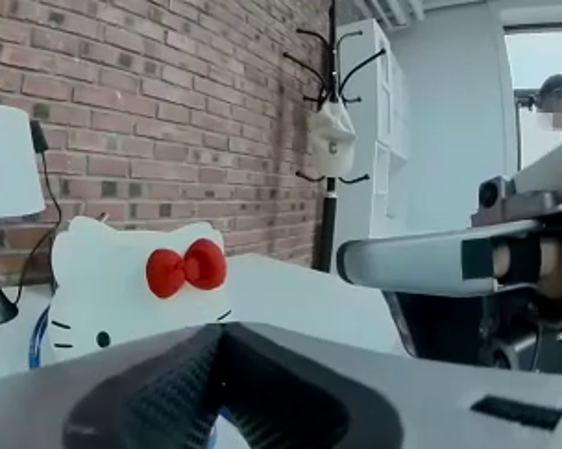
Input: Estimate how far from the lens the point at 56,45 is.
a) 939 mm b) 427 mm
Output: b)
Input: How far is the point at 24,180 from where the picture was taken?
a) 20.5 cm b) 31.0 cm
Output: b)
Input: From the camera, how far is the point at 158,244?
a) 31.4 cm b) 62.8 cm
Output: a)
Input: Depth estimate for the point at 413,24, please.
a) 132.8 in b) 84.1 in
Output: b)
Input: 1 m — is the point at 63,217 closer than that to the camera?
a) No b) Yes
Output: b)
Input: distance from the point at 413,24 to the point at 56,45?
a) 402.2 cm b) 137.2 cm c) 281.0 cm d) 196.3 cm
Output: c)
